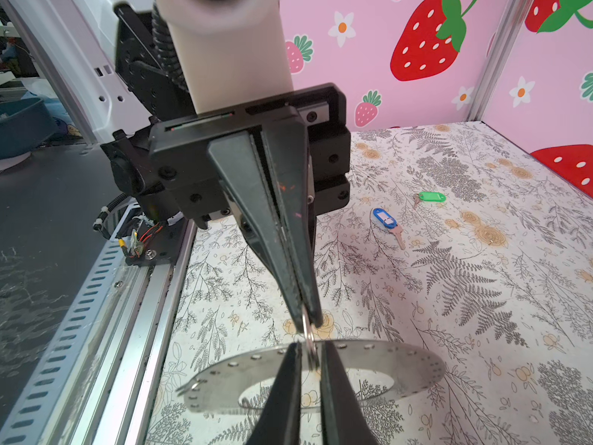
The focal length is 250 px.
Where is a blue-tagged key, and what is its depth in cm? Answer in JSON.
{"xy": [384, 217], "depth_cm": 43.4}
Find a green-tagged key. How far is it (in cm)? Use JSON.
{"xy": [429, 196], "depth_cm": 47.1}
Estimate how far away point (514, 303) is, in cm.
32.1
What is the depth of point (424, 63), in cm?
64.5
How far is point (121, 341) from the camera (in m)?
0.295
